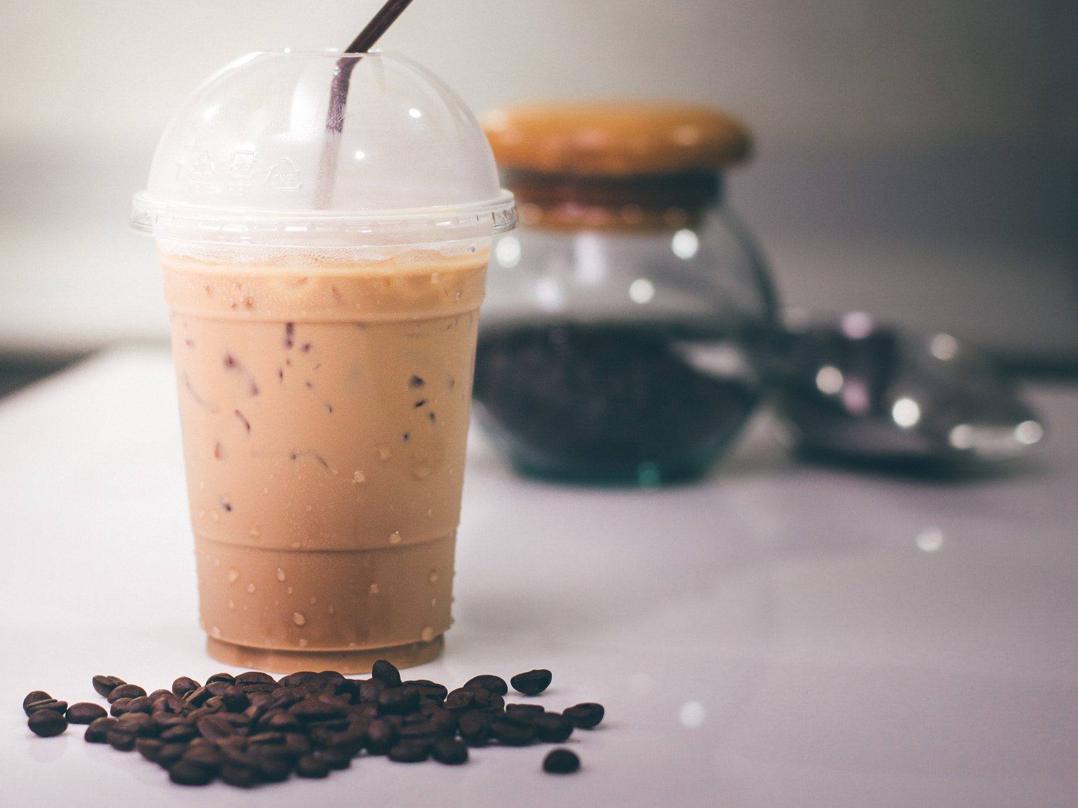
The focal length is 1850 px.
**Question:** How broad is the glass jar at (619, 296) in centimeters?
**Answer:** 10.4 centimeters

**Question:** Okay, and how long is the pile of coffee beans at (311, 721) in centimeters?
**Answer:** 14.0 centimeters

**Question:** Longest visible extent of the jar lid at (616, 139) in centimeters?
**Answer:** 9.4 centimeters

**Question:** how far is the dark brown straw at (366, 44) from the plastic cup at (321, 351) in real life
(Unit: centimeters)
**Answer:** 8.3 centimeters

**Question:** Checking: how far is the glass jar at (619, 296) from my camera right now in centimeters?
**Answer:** 67.6 centimeters

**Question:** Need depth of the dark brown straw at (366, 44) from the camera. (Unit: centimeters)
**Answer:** 49.1 centimeters

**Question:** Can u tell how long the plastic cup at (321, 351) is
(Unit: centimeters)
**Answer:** 16.0 centimeters

